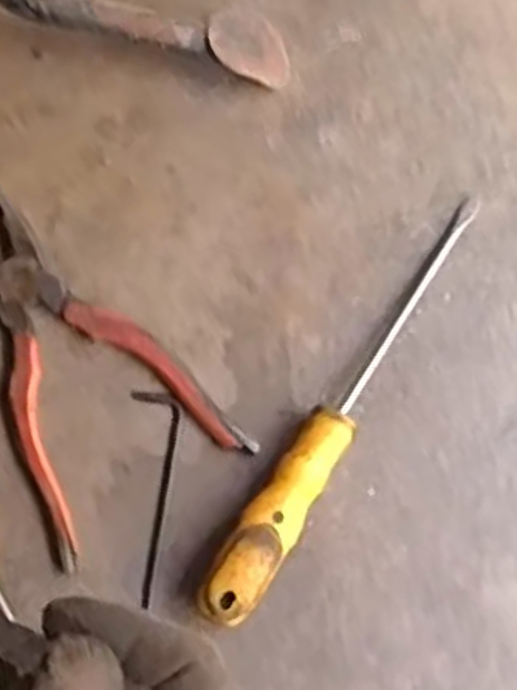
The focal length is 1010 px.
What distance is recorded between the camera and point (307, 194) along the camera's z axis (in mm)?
533

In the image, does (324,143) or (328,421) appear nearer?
(328,421)

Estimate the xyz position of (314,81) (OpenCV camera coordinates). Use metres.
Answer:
(0.030, -0.143, 0.545)

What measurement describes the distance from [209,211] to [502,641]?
258 mm

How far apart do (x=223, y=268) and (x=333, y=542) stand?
0.15 m

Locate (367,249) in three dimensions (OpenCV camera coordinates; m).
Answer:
(0.057, -0.050, 0.526)

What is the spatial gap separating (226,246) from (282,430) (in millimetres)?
100

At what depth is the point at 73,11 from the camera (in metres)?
0.51

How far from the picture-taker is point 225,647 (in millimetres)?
487

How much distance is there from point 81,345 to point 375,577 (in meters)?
0.19

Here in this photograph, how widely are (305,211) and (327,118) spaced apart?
0.175ft

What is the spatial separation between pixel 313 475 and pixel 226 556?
0.06 meters

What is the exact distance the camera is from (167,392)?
20.08 inches

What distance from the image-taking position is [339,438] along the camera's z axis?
484 mm

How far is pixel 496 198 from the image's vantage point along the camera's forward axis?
0.53 m

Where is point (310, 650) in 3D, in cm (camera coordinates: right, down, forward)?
(2.5, 14.6, 48.3)

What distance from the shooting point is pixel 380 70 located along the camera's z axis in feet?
1.79

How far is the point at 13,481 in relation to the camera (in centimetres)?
50.5

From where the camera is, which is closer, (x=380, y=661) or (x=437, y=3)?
(x=380, y=661)

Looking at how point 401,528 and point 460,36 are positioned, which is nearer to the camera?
point 401,528

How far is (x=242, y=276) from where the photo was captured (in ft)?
1.72
